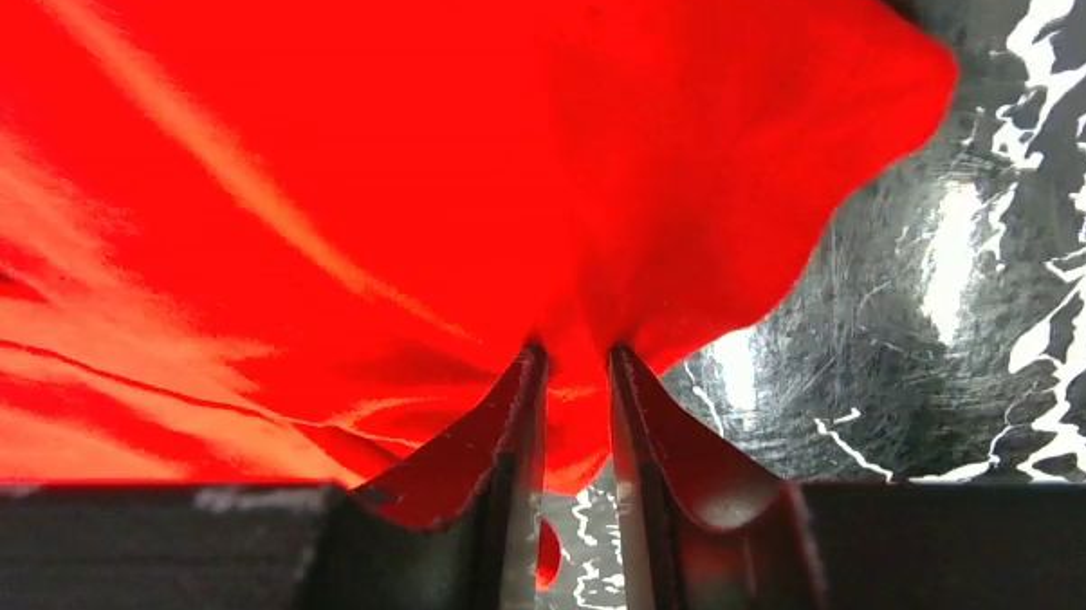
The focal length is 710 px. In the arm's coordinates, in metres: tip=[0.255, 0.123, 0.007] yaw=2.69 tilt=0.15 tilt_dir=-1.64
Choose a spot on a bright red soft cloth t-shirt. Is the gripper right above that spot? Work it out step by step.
Bright red soft cloth t-shirt: pixel (370, 112)
Where the gripper would land: (576, 365)
Gap right in the image ≈ -0.032 m
Gap up in the image ≈ 0.058 m
Image right, in the arm's axes = (cos(yaw), sin(yaw)) = (cos(2.69), sin(2.69)) = (-0.900, 0.436)
Image up, in the arm's axes = (-sin(yaw), cos(yaw)) = (-0.436, -0.900)
Move = gap right × image right + gap up × image up = -0.032 × (-0.900, 0.436) + 0.058 × (-0.436, -0.900) = (0.004, -0.066) m
Goal = tip + move = (0.255, 0.123) + (0.004, -0.066) = (0.259, 0.057) m
Distance to move = √(0.004² + (-0.066)²) = 0.066 m
Lined up (within 0.02 m)? 0.066 ≥ 0.02, so no
